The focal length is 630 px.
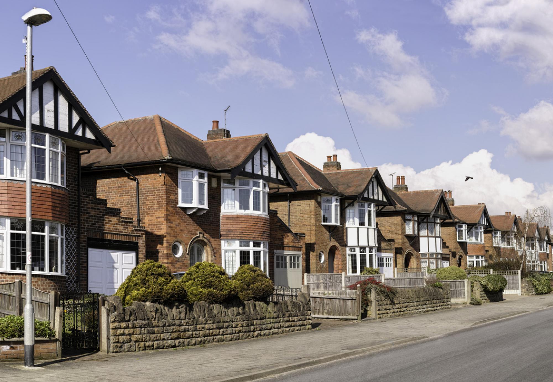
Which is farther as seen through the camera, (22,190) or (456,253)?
(456,253)

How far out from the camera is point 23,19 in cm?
1301

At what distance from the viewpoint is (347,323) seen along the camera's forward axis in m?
23.9

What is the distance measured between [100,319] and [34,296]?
1.62 meters

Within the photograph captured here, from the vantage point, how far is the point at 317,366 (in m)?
14.0

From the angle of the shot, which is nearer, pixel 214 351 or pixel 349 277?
pixel 214 351

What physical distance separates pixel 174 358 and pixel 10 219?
8.43 metres

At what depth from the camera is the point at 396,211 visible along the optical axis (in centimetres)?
4997

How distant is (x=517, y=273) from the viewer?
157ft

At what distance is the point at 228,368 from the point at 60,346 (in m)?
3.84

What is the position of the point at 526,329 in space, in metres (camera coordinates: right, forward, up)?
(8.53, 21.53, -4.71)

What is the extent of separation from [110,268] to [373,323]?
10.2 metres

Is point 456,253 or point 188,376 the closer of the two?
point 188,376

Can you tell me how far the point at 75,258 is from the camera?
22.3 meters

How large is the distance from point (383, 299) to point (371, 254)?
17.3 meters

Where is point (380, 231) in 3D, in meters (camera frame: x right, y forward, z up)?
(8.05, 48.97, -3.14)

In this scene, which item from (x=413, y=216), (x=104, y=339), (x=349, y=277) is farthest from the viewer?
(x=413, y=216)

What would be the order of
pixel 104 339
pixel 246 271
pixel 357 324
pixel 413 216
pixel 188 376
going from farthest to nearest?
pixel 413 216 → pixel 357 324 → pixel 246 271 → pixel 104 339 → pixel 188 376

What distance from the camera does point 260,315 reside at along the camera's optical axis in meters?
19.3

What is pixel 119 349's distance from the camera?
15.0 meters

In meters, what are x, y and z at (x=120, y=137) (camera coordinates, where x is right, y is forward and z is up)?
(-7.49, 30.34, 2.58)

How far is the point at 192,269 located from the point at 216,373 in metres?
5.99

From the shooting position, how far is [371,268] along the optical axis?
41844mm
